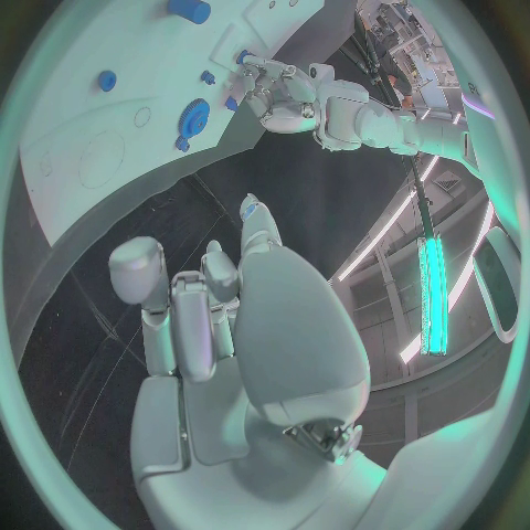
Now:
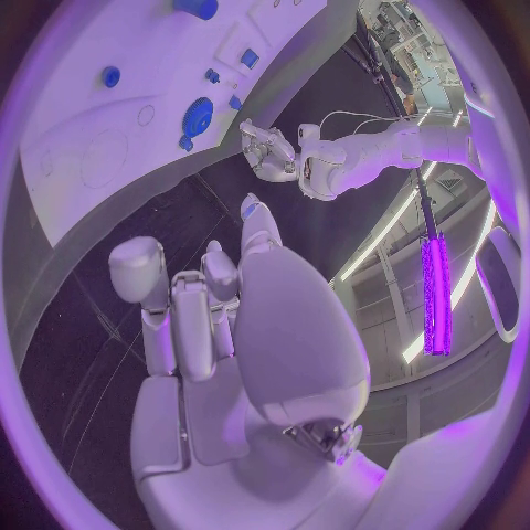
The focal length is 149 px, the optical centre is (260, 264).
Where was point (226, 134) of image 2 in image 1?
[223, 134]
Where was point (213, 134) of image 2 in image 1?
[210, 134]
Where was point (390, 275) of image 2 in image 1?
[388, 276]
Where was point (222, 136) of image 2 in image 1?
[219, 137]
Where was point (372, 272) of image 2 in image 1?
[370, 272]
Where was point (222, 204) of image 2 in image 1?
[220, 205]
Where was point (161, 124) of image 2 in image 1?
[158, 125]
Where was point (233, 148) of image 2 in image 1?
[231, 149]
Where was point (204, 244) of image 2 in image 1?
[203, 244]
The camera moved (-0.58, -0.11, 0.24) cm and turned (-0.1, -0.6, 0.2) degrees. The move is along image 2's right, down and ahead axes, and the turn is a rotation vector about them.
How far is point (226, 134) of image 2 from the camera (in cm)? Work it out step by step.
Match in image 1: (223, 134)
Lens distortion: too large to triangulate
Depth by eye ~ 35.0 cm
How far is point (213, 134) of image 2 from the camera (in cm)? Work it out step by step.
Match in image 1: (210, 134)
Lens distortion: too large to triangulate
Depth by eye ~ 29.3 cm
